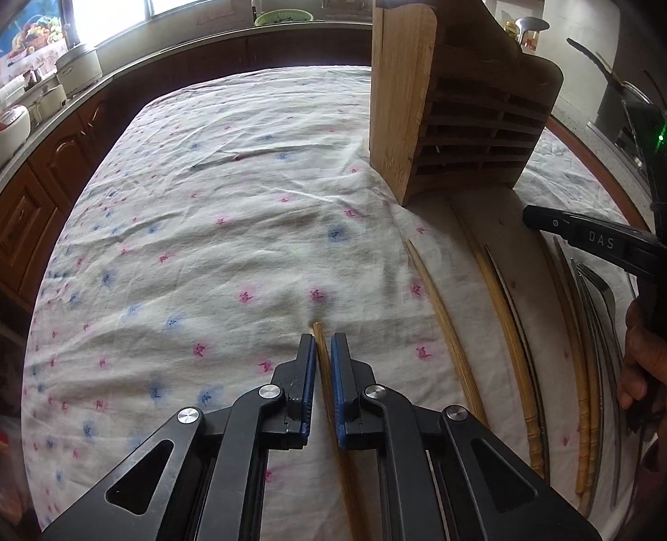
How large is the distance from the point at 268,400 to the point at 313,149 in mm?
208

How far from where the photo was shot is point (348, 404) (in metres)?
0.07

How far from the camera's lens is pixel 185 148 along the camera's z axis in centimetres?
22.8

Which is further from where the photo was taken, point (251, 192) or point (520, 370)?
point (251, 192)

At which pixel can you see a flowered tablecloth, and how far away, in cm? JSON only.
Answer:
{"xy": [230, 215], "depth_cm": 17.2}

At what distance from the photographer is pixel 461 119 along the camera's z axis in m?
0.13

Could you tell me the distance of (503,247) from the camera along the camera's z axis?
168 mm

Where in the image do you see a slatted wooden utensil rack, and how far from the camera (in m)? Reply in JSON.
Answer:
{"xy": [458, 112], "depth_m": 0.128}

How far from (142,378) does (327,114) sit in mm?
298

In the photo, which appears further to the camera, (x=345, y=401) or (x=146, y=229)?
(x=146, y=229)

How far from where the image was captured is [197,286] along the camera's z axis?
142mm

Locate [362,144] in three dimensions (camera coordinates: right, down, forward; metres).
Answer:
(0.027, -0.116, 0.226)

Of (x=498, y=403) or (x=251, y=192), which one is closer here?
(x=498, y=403)

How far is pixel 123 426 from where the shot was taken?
92mm

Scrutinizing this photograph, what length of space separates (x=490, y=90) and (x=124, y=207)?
0.986 ft

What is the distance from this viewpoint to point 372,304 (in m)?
0.14

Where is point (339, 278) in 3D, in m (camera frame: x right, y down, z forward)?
(0.003, 0.004, 0.149)

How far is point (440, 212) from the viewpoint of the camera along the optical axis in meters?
0.18

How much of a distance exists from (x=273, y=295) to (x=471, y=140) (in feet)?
0.54
